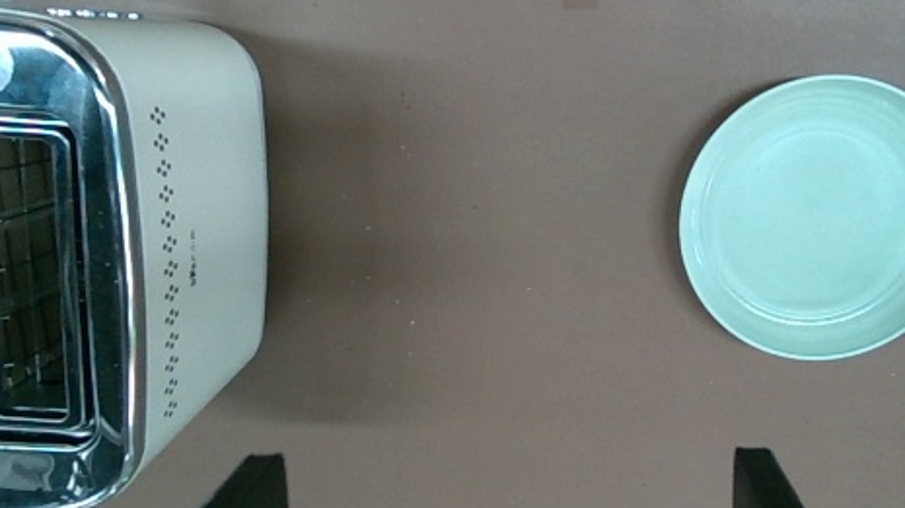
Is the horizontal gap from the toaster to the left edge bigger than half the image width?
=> No
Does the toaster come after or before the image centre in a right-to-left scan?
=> After
